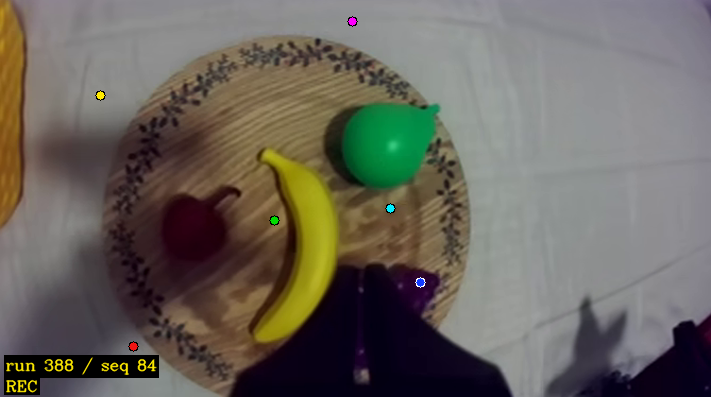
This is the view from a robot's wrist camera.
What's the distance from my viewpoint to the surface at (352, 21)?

Approximately 0.370 m.

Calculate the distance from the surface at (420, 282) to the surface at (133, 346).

Approximately 0.255 m.

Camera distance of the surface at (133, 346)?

Approximately 0.298 m.

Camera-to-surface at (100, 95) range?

Approximately 0.297 m.

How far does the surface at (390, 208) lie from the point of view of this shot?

Approximately 0.373 m.

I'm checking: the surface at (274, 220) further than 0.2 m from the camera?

Yep.

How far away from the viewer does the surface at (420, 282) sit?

Approximately 0.344 m.

